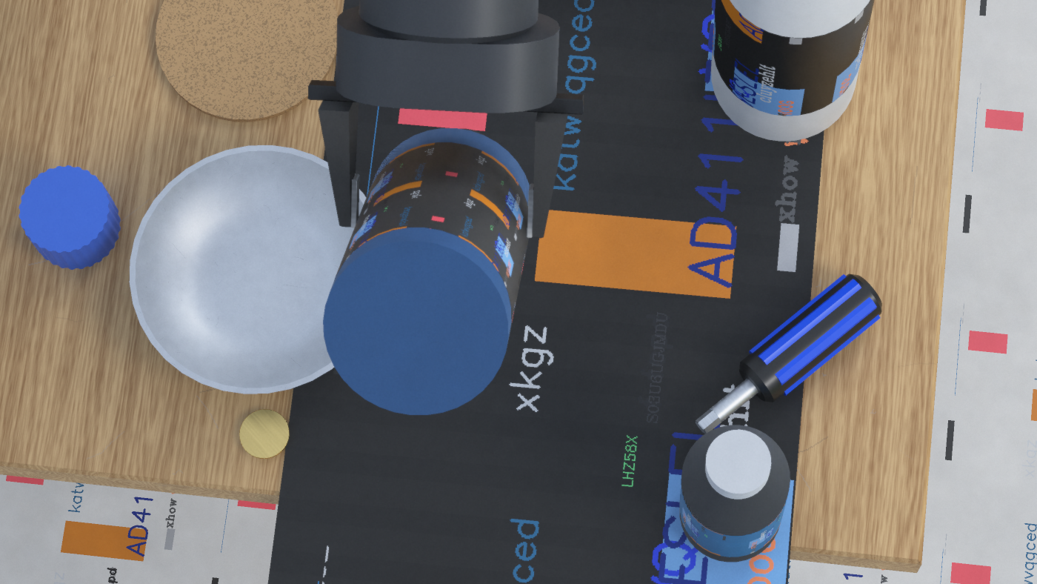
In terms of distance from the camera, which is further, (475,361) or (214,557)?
(214,557)

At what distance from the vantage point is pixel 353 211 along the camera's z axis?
3.505 feet

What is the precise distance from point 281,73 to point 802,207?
0.282 m

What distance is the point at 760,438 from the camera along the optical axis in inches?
49.34

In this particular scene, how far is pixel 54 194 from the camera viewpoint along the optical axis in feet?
4.580

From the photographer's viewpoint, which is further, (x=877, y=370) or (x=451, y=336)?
(x=877, y=370)

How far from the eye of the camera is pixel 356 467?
138.2 centimetres

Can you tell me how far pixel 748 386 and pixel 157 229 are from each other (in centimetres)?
31.2

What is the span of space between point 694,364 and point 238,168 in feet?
0.835

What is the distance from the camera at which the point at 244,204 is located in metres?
1.414

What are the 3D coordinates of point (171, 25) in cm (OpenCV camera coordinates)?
(-18.4, -14.1, 144.7)

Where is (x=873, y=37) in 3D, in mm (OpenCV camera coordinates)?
(186, -134, 1432)

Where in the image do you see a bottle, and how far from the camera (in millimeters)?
[430,274], 972 millimeters

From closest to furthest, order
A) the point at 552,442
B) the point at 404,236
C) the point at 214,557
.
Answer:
the point at 404,236
the point at 552,442
the point at 214,557

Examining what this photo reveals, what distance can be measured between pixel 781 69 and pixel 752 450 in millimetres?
192

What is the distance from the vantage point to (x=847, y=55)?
132.3 centimetres

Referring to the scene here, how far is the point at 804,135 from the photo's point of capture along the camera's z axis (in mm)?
1412

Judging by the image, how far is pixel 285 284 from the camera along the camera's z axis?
4.609ft
